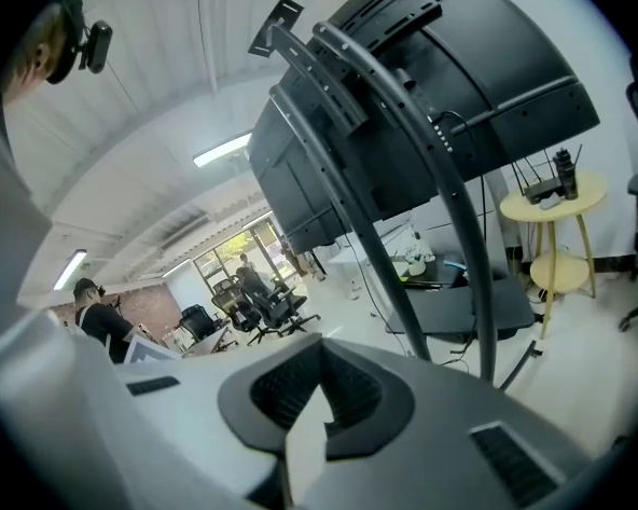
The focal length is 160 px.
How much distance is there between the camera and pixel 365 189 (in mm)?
425

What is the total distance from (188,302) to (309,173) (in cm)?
550.5

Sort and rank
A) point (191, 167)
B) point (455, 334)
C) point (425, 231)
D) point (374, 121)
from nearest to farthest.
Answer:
1. point (374, 121)
2. point (455, 334)
3. point (425, 231)
4. point (191, 167)

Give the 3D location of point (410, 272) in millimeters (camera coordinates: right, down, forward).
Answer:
(647, 127, 1072)

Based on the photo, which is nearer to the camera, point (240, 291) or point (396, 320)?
point (396, 320)

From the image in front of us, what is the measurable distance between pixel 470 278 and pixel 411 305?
18.2 cm

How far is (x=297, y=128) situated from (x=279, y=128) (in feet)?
0.49

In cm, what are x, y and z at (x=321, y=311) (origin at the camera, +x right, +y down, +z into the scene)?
(4.1, 87.8, 249.0)

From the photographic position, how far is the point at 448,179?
222mm

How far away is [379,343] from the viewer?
51.19 inches

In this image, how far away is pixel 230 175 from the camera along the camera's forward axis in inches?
103.28

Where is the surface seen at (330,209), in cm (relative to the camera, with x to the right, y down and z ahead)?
(4.0, -15.9, 55.8)

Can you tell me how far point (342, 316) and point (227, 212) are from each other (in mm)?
3850

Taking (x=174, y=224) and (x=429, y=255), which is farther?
(x=174, y=224)

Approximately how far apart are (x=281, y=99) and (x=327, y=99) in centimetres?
13.6

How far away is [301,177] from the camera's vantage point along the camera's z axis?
23.39 inches

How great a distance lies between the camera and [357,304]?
211.6 centimetres

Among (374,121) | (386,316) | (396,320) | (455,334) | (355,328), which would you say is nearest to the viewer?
(374,121)

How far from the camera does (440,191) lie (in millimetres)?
247

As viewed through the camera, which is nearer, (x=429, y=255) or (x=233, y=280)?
(x=429, y=255)

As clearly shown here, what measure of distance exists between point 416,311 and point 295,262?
3.80m

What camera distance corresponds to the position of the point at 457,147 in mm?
252

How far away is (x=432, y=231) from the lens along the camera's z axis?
1057 millimetres
